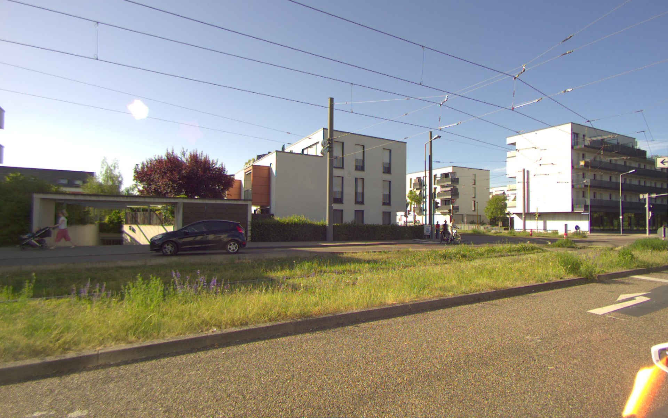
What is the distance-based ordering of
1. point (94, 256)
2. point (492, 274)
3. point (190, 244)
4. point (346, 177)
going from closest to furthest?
point (492, 274) < point (94, 256) < point (190, 244) < point (346, 177)

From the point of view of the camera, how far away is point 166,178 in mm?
26481

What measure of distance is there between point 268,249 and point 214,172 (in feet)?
44.9

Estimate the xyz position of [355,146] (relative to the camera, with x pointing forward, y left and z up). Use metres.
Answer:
(31.19, -1.69, 5.69)

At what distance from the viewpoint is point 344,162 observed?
30314mm

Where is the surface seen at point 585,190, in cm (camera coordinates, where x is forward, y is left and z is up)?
(5513, -4002, 335)

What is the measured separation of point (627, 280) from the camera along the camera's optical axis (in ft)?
26.5

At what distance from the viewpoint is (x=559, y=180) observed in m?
53.9

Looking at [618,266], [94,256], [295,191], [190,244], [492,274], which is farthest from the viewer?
[295,191]

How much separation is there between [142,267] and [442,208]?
73.3 metres

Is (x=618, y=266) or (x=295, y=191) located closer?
(x=618, y=266)

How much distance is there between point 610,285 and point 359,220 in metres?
24.1

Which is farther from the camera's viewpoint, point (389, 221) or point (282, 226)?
point (389, 221)

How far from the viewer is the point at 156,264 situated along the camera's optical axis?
33.0ft

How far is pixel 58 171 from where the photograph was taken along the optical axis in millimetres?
60127

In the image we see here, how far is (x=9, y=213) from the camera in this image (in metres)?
17.2

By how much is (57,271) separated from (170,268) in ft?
8.65

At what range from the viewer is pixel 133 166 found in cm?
3135

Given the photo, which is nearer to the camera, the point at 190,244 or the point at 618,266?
the point at 618,266

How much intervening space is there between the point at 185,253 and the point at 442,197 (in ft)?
236

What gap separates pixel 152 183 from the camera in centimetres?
2874

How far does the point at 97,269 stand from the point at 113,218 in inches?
1254

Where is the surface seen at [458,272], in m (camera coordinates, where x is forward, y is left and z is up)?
(8.32, -2.96, -1.41)
